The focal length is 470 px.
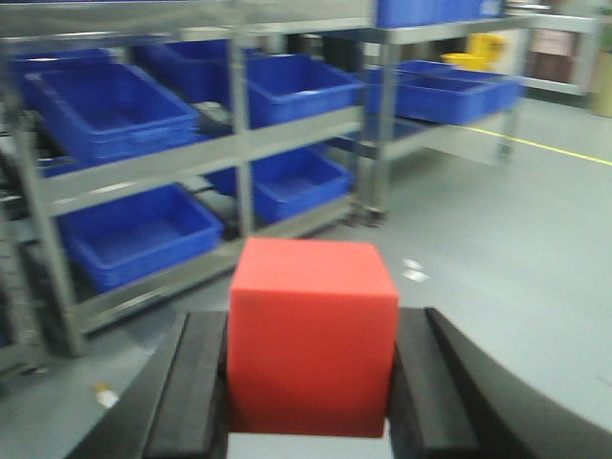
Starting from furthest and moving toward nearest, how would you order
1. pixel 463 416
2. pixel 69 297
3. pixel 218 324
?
pixel 69 297, pixel 218 324, pixel 463 416

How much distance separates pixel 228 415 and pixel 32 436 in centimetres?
142.6

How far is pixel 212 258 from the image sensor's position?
5.692 ft

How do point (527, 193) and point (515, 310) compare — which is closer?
point (515, 310)

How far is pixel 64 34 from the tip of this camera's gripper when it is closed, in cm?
125.7

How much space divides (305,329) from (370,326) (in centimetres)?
1.3

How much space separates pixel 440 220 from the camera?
225.5 centimetres

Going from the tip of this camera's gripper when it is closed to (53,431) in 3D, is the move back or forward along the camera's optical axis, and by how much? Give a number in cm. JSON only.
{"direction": "forward", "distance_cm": 112.3}

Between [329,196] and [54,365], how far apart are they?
1228 mm

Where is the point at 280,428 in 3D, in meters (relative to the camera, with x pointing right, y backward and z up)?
(-0.005, -0.105, -0.048)

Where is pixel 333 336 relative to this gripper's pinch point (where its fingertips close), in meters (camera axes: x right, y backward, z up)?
(0.006, 0.025, 0.005)

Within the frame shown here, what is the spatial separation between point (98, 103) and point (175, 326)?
1.886 metres

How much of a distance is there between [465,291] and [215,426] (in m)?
1.826

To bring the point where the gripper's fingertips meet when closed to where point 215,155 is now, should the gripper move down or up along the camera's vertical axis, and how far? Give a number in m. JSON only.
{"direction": "up", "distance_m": 0.221}

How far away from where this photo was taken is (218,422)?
98 mm

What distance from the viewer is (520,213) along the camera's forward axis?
2.311 meters

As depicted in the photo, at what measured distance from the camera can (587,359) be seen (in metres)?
1.495

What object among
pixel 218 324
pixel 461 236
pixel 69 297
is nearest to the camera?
pixel 218 324

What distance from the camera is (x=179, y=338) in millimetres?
100

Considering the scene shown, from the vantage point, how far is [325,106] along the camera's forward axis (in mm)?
1910

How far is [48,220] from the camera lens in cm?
123.0

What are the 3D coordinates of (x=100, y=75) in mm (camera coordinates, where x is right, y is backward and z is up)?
(-759, -1785, 515)

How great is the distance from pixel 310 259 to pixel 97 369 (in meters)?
1.534

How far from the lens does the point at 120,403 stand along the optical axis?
0.083 m

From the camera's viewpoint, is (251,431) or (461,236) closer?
(251,431)

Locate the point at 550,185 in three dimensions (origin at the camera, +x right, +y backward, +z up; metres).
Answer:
(1.343, -2.605, 0.152)

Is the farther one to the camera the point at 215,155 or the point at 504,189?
the point at 504,189
